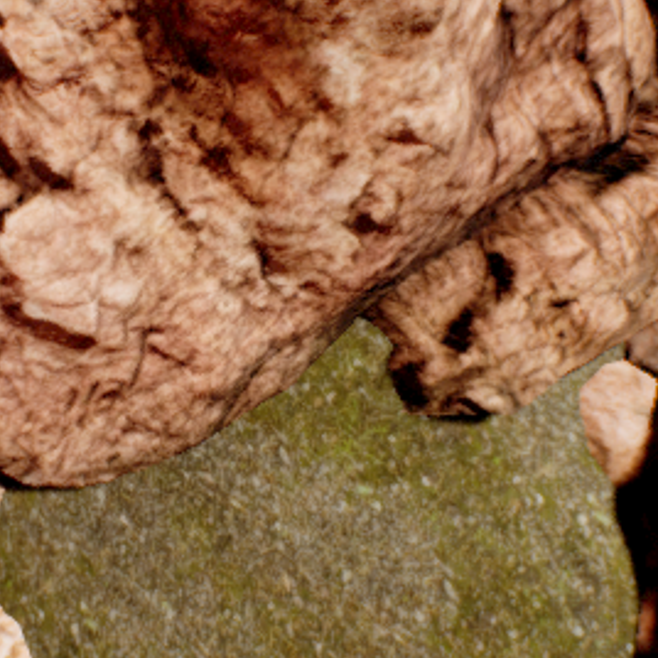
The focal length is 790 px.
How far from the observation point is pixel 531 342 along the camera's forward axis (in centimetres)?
626

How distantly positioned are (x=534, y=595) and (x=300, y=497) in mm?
1911

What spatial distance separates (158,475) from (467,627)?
2683mm

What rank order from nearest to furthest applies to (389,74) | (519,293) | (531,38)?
(389,74) → (531,38) → (519,293)

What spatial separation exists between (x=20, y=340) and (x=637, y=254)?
4682 millimetres

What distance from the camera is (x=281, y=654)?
639cm

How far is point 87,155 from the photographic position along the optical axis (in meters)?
4.86

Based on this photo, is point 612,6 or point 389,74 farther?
point 612,6

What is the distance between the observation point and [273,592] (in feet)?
21.0

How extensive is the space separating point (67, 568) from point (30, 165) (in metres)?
3.63

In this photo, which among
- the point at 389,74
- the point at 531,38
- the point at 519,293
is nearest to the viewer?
the point at 389,74

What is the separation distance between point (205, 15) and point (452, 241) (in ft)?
9.06

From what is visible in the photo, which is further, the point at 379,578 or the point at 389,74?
the point at 379,578

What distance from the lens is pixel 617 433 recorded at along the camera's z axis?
668 centimetres

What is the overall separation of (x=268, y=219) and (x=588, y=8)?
2568 millimetres

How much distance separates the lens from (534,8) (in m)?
5.24

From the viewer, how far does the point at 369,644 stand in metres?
6.36

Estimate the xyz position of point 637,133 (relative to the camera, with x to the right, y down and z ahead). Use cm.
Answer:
(237, -156, 655)

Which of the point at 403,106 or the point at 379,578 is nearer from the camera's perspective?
the point at 403,106

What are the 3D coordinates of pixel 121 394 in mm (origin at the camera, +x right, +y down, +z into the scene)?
(-1678, 508, 6109)

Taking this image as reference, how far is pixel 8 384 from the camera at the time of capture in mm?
5914

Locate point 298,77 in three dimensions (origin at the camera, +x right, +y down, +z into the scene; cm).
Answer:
(-20, -148, 455)

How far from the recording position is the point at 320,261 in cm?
560
